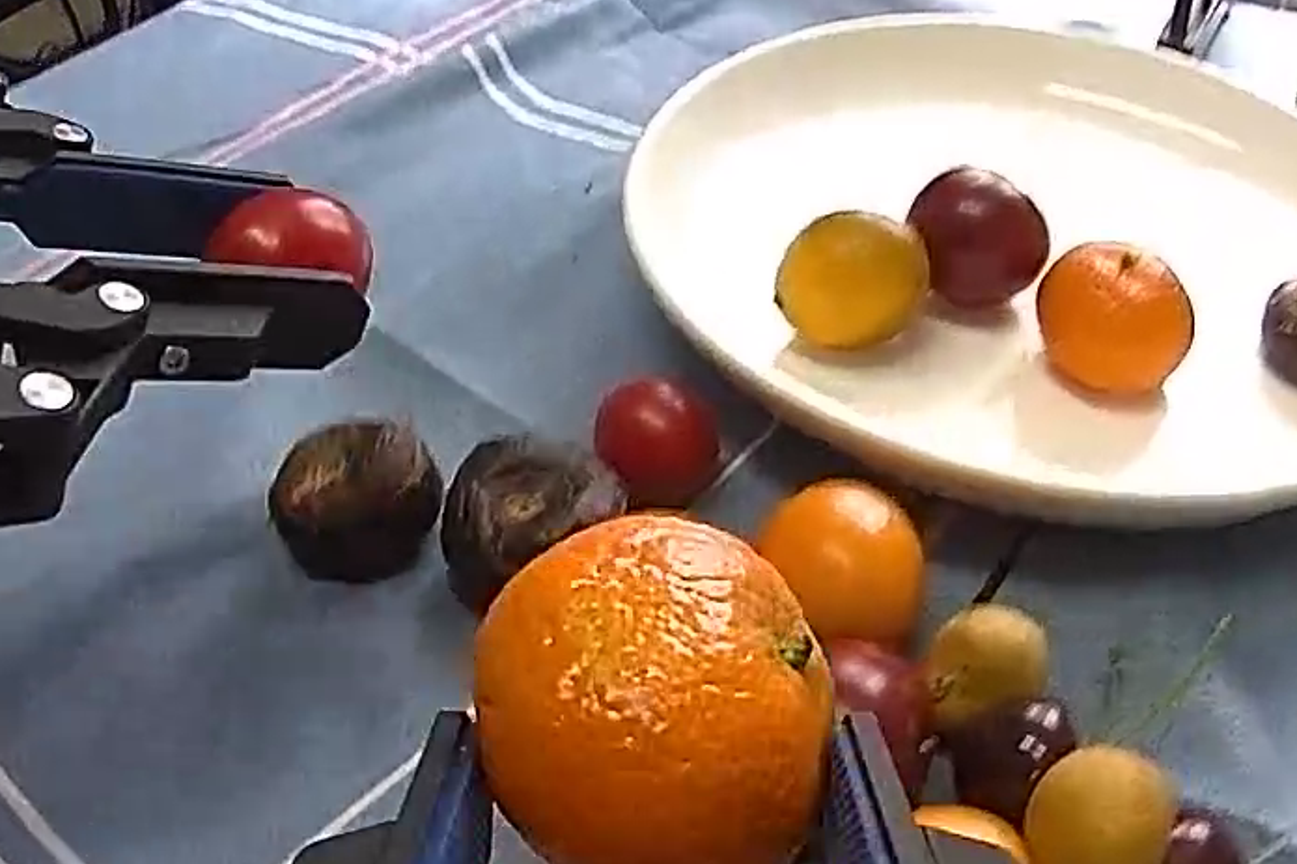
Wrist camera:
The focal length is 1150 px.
Prompt: If each object's y is its pixel distance from the top edge of the image, which is farther from zero, the orange at [648, 663] or the small dark brown round fruit at [357, 493]?
Response: the orange

Prompt: Which vertical edge of the picture, left or right, is furthest from the small yellow-orange round fruit at [844, 543]?
Response: left

Prompt: To pass between the small dark brown round fruit at [357, 493] and the small yellow fruit at [1103, 814] without going around either, which side of the small dark brown round fruit at [357, 493] should the fingers skim past, left or right?
Response: right

Prompt: Is it untrue that the small yellow fruit at [1103, 814] is not right of the small dark brown round fruit at [357, 493]?
Response: yes

Prompt: Which of the small yellow fruit at [1103, 814] or the orange at [648, 663] could a straight wire from the camera reach only using the longer length?
Response: the small yellow fruit

Prompt: In this photo, which way should my eyes move to go from the small yellow-orange round fruit at [844, 543] to the orange at [648, 663], left or right?
Response: left

